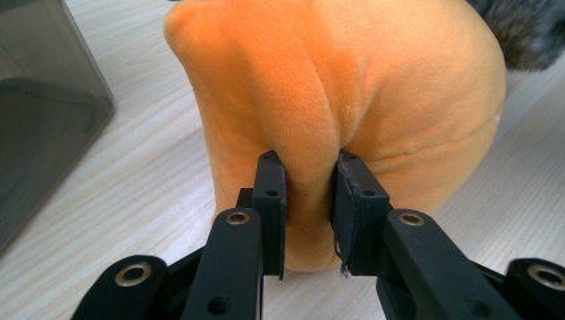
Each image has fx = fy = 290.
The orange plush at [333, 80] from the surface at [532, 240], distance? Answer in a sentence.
Taking depth into account, the orange plush at [333, 80] and the surface at [532, 240] are 6.1in apart.

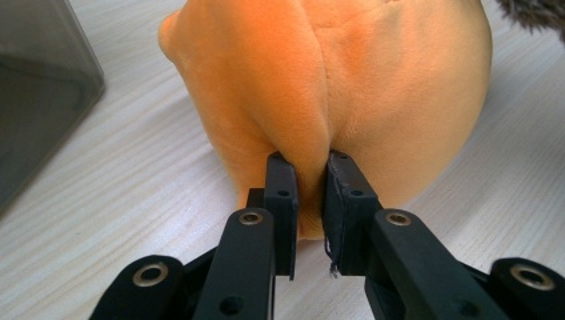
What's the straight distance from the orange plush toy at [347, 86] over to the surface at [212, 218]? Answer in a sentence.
The actual distance between the orange plush toy at [347, 86] and the surface at [212, 218] is close to 3.7in.

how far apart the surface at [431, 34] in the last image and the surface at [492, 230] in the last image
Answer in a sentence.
The surface at [431, 34] in the last image and the surface at [492, 230] in the last image are 4.2in apart.

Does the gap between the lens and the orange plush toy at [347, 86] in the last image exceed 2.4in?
yes

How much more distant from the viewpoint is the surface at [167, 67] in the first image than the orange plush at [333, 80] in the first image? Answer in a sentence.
The depth offset of the surface at [167, 67] in the first image relative to the orange plush at [333, 80] in the first image is 6.3in.

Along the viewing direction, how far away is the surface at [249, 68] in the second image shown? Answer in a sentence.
In camera coordinates, the surface at [249, 68] in the second image shown has a depth of 3.3in.

